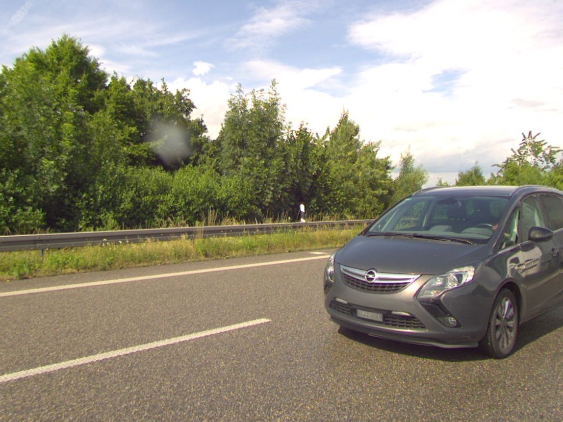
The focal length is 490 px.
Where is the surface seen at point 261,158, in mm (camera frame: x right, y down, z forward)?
(-800, -1951, 18807)

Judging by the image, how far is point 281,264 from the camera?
35.6 feet

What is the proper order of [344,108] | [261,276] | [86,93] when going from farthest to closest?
[344,108] > [86,93] > [261,276]

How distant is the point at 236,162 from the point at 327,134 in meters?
16.4

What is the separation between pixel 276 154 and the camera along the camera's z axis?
62.3ft

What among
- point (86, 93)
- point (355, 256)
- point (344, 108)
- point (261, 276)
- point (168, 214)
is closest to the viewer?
point (355, 256)

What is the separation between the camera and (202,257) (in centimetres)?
1198

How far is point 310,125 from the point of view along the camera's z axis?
26056mm

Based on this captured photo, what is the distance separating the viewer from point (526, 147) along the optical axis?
2201 inches

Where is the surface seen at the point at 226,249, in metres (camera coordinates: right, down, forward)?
(-1.46, 0.96, 12.76)

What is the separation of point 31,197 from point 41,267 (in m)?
3.58

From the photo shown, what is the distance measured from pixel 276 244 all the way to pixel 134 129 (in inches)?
327

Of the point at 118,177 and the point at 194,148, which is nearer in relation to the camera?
the point at 118,177

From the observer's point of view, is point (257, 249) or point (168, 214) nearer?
point (257, 249)

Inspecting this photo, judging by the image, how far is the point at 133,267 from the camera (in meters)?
10.3

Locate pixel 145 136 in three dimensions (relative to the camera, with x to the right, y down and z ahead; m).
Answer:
(-6.26, -3.33, 21.80)

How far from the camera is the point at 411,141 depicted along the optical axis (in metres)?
30.3

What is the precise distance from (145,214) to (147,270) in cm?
522

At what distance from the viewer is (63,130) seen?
12.9 m

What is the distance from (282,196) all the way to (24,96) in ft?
30.9

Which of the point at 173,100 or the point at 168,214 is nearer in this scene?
the point at 168,214

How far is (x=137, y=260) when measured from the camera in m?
10.8

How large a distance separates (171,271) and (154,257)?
5.26ft
